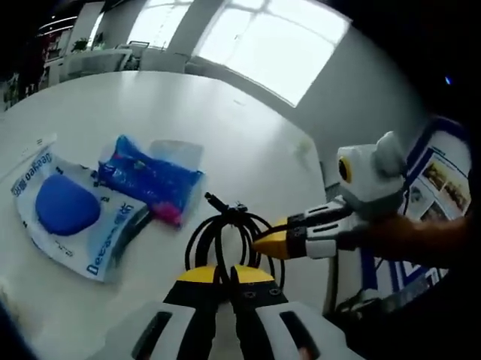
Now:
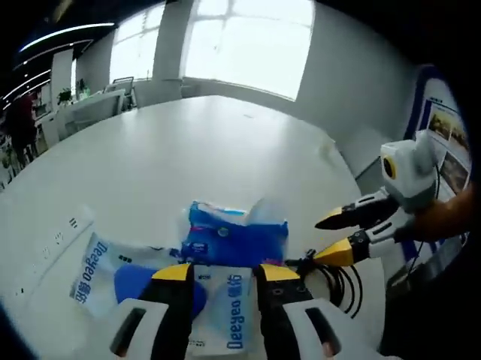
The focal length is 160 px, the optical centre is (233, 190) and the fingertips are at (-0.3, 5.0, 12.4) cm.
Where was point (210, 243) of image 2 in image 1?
[121, 169]
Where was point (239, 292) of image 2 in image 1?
[123, 221]
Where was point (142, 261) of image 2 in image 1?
[70, 175]
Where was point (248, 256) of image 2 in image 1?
[149, 192]
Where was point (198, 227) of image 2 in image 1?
[120, 155]
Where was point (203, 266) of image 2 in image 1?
[108, 189]
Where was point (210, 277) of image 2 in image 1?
[109, 201]
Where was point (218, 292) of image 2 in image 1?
[108, 215]
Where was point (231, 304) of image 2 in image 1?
[111, 230]
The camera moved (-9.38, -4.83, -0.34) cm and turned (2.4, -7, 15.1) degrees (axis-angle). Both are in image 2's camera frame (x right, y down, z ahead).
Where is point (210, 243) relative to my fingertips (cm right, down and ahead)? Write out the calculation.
Match in image 1: (121, 169)
Lens distortion: too large to triangulate
Depth by eye: about 18.7 cm
Right of the camera: about -2.7 cm
Down from the camera: about 6.4 cm
Offset = (right, down, depth) - fingertips = (-2.7, 6.4, 18.7) - (-0.3, 5.0, 12.4) = (-2.4, 1.4, 6.3) cm
Is that point where the fingertips would close? no
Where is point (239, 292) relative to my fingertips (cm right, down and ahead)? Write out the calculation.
Match in image 1: (123, 221)
Lens distortion: too large to triangulate
Depth by eye: about 15.3 cm
Right of the camera: about 0.7 cm
Down from the camera: about 11.5 cm
Offset = (right, down, depth) - fingertips = (0.7, 11.5, 15.3) - (-0.3, 5.0, 12.4) = (1.0, 6.5, 2.9) cm
Is that point where the fingertips would close? no
